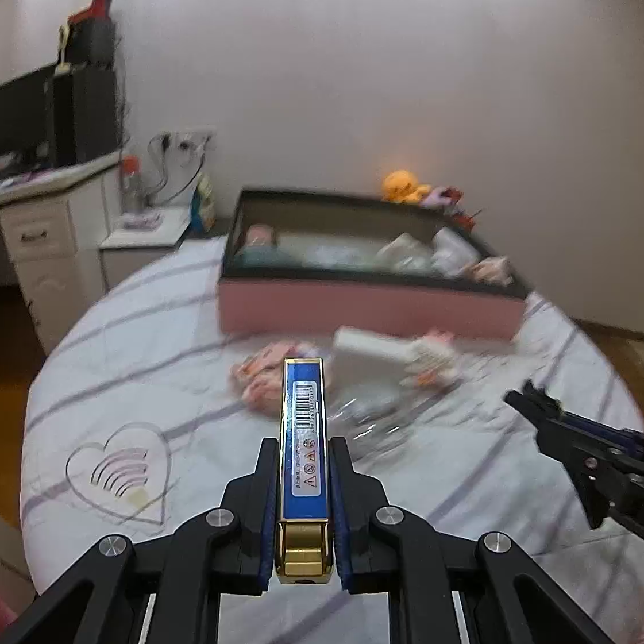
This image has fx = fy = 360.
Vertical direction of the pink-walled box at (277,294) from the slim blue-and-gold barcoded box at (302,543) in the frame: up
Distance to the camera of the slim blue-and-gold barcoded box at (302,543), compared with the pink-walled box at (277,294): closer.
